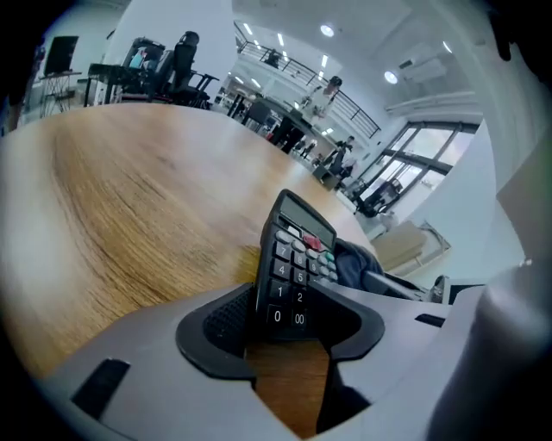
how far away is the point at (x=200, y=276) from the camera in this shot ~3.4 inches.
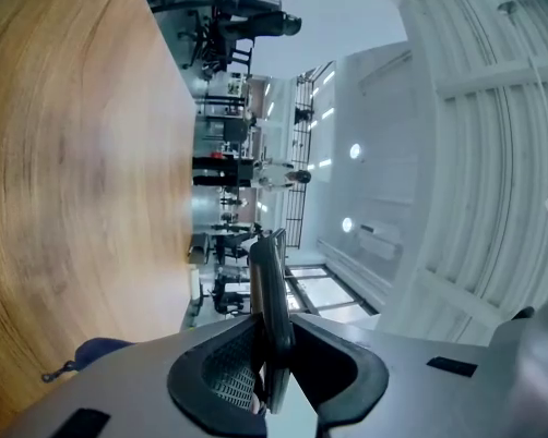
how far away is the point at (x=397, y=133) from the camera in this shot ~156.7 inches.
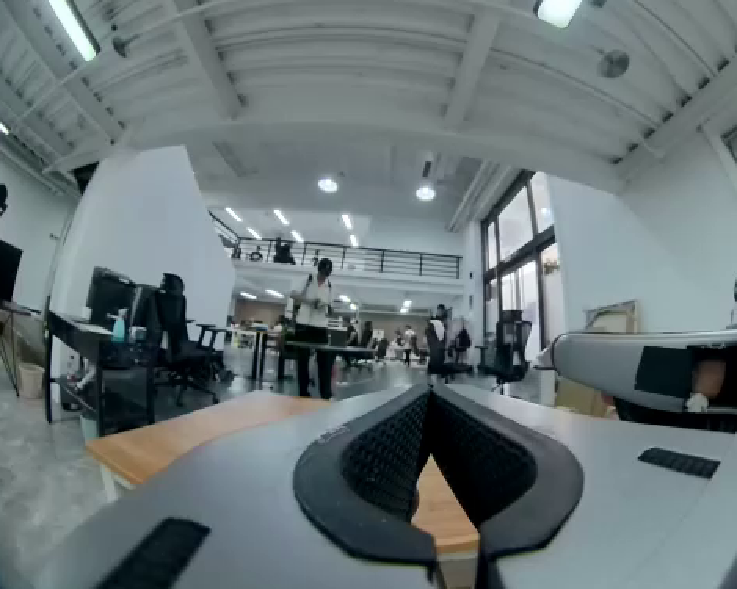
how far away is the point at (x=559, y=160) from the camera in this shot ~57.0 inches.
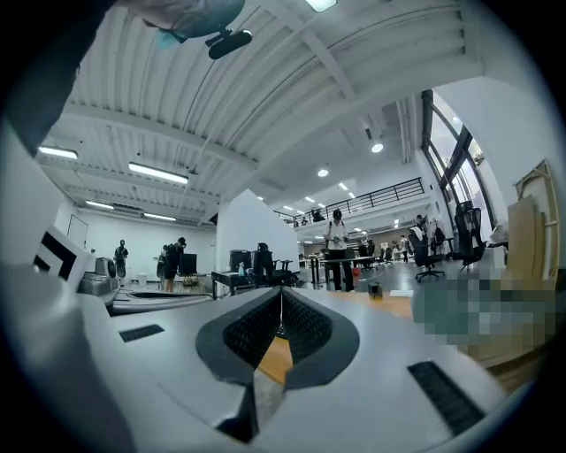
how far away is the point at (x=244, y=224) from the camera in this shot ~157.3 inches.
